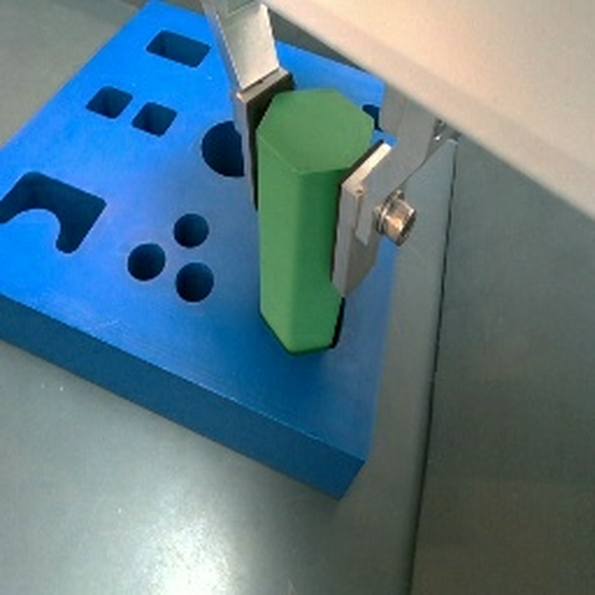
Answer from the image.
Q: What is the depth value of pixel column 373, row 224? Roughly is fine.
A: approximately 12 centimetres
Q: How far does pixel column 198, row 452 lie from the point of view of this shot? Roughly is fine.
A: approximately 20 centimetres
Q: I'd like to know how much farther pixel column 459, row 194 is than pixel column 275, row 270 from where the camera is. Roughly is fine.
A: approximately 14 centimetres
